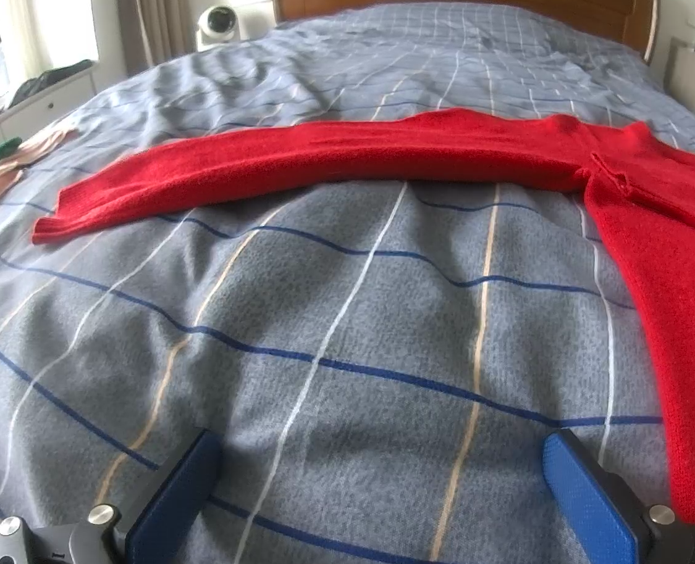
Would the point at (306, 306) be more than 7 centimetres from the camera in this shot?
Yes
